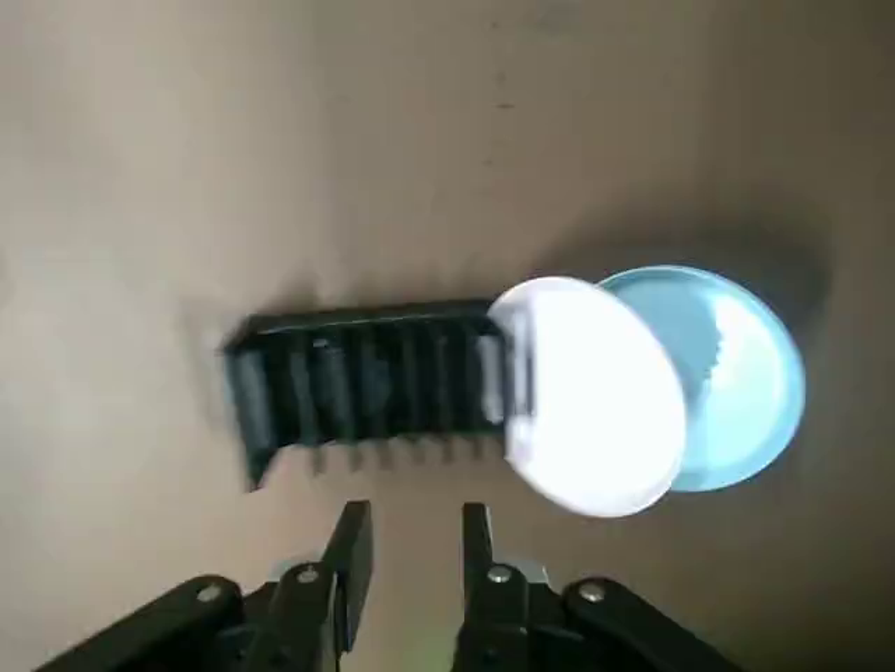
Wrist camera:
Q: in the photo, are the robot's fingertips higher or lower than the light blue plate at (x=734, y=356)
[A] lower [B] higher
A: [A]
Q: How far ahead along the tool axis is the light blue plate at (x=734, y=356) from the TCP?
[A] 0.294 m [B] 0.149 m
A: [A]
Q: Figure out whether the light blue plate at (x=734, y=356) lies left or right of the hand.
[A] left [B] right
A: [B]
